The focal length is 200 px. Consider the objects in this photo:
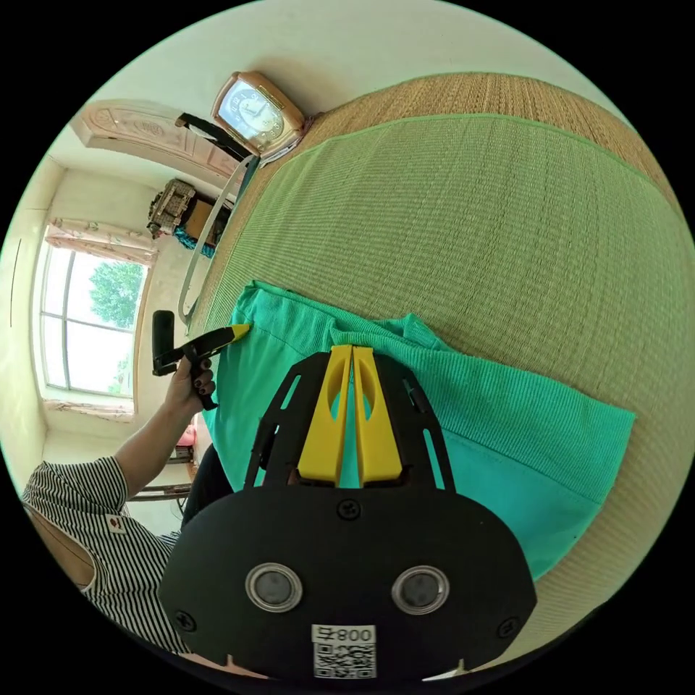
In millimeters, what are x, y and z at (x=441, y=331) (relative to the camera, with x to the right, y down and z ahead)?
(81, -19, 172)

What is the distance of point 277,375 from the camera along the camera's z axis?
297 millimetres

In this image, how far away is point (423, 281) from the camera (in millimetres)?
189

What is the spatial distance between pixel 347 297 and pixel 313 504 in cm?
22.9

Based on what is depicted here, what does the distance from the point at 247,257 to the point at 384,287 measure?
1.508ft

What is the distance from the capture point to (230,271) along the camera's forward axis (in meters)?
0.56

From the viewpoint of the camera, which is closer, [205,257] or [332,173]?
[332,173]

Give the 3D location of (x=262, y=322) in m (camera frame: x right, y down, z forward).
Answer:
(-0.162, -0.054, 0.345)

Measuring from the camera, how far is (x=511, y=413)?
0.12m

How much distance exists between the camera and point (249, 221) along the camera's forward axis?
0.55 m

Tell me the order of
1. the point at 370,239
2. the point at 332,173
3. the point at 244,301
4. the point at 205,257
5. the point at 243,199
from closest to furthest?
the point at 370,239, the point at 332,173, the point at 244,301, the point at 243,199, the point at 205,257

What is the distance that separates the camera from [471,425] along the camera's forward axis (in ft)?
0.45

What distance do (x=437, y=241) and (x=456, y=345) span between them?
10.9cm

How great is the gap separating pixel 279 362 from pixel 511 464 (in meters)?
0.30

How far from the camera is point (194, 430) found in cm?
273.4

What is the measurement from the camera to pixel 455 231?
0.17m

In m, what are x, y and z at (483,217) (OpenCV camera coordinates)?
(0.131, -0.134, 0.150)

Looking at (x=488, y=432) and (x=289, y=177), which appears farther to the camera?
(x=289, y=177)

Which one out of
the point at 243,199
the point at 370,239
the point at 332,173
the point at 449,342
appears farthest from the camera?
the point at 243,199

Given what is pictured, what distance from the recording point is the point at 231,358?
395 mm

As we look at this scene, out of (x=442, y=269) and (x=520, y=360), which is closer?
(x=520, y=360)

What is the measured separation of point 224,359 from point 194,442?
369.1 cm

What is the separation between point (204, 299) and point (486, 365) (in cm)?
99.5
